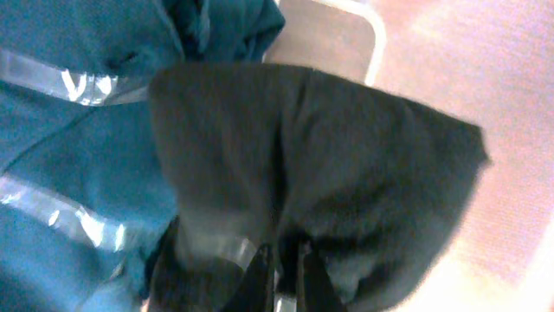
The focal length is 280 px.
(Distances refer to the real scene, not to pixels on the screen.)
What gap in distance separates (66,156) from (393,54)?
20.4cm

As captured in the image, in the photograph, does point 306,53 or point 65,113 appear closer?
point 65,113

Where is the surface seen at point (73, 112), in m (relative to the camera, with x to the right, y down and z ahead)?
(-0.087, -0.019, 0.121)

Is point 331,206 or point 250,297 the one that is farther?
point 331,206

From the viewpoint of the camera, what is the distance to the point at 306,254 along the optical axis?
0.268 feet

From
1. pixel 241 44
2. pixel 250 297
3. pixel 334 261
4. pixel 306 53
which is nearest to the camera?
pixel 250 297

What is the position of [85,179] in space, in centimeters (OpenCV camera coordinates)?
(-8.3, 1.1, 12.3)

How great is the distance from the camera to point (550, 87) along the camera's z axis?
8.12 inches

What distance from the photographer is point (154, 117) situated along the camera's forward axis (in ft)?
0.394

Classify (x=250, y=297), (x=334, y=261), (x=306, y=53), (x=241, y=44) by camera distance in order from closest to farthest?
1. (x=250, y=297)
2. (x=334, y=261)
3. (x=241, y=44)
4. (x=306, y=53)

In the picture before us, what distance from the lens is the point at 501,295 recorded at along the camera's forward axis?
0.227 m

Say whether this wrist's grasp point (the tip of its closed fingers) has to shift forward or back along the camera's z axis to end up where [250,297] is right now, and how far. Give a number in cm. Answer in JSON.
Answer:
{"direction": "back", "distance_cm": 3.5}

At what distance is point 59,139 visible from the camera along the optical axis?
0.124 metres

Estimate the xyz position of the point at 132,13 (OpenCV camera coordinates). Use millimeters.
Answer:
(-52, -52, 101)

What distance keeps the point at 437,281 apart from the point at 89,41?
27.3cm

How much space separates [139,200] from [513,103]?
0.845 ft

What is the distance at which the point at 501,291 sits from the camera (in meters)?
0.227

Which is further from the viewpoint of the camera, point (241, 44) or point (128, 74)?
point (241, 44)

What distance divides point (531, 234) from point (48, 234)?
1.053ft

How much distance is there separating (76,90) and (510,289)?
0.326 metres

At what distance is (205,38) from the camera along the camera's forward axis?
4.84 inches

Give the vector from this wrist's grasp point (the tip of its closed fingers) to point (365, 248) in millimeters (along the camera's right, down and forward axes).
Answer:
(35, 1, 12)

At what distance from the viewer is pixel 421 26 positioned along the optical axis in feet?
0.642

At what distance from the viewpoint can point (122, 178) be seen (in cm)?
12.2

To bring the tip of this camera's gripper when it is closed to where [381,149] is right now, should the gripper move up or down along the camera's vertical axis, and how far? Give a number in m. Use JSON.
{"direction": "up", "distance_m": 0.037}

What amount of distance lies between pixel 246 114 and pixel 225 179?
29 mm

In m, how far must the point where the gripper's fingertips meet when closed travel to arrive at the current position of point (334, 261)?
0.026
